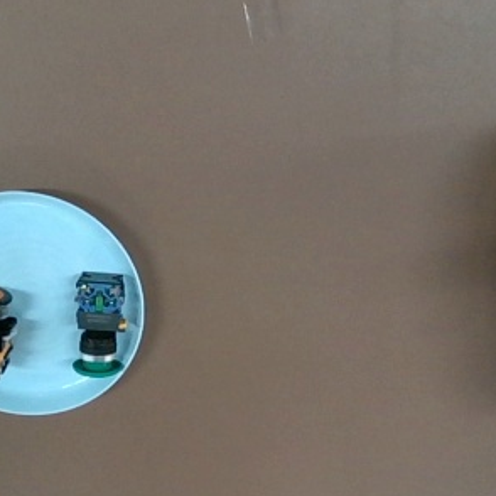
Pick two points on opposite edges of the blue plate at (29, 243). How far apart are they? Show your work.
True size ~ 18.2 cm
Edge pixels: (23, 191), (23, 414)
Size in the image = 414 - 191 = 223 px
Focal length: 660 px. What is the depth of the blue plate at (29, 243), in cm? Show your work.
Depth = focal length * true size / size in the image = 660 * 18.2 / 223 = 53.9 cm
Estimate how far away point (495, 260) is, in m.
0.529
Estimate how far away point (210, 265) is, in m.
0.520
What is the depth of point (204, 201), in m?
0.504
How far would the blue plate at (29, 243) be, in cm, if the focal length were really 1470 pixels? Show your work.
Depth = focal length * true size / size in the image = 1470 * 18.2 / 223 = 120.0 cm
